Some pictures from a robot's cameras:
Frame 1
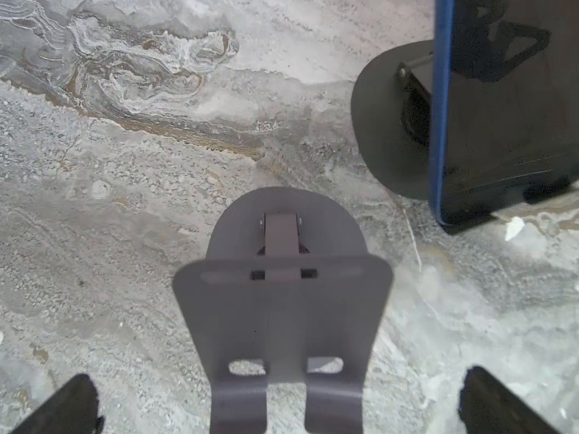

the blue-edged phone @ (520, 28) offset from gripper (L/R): Right: 7.4cm.
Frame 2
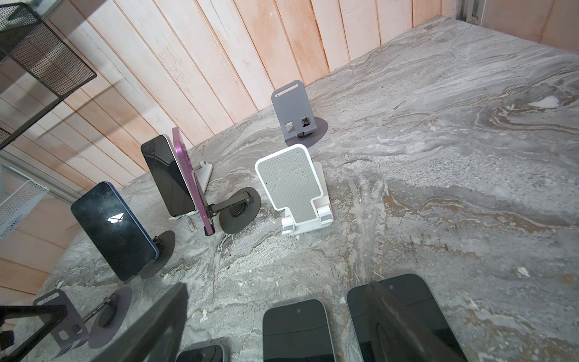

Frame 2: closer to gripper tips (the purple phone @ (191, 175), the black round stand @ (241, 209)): The purple phone.
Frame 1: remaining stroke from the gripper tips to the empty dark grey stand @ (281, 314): 2.0cm.
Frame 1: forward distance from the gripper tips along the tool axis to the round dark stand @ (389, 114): 13.2cm.
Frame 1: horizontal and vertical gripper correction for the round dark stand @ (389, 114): Right: 6.3cm and up: 2.8cm.
